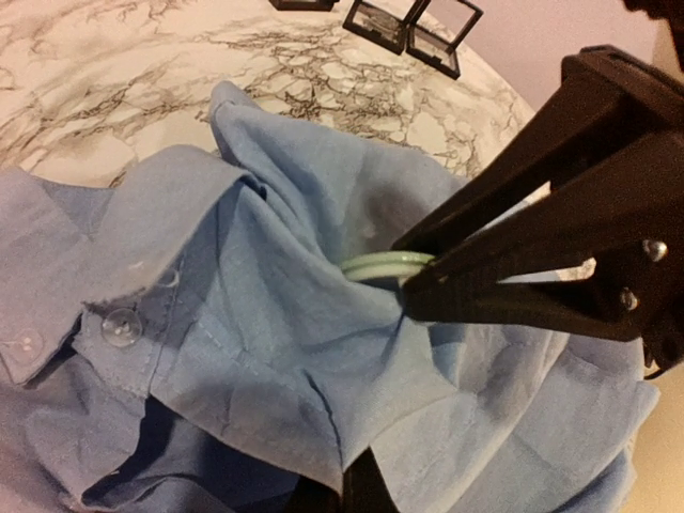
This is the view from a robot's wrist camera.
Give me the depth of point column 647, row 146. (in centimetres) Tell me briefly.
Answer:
The estimated depth of point column 647, row 146 from the camera is 5.8 cm.
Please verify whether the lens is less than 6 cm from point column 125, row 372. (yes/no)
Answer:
No
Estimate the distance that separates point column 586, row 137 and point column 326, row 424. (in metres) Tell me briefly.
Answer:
The 3D distance between point column 586, row 137 and point column 326, row 424 comes to 0.094 m.
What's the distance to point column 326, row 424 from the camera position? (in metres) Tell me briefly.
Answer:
Point column 326, row 424 appears at a camera distance of 0.080 m.
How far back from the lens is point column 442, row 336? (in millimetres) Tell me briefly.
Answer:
From where the picture was taken, point column 442, row 336 is about 118 mm away.
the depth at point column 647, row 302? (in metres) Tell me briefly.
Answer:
The camera is separated from point column 647, row 302 by 0.076 m.
